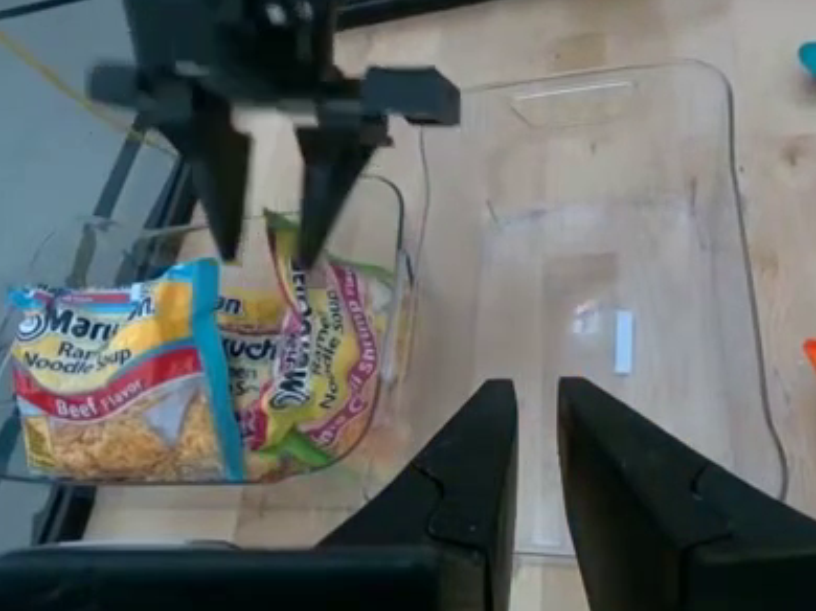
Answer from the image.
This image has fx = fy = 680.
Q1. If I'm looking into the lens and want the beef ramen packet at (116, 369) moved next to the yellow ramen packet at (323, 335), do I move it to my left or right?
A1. left

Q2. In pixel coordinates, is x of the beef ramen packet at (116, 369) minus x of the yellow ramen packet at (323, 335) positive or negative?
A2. negative

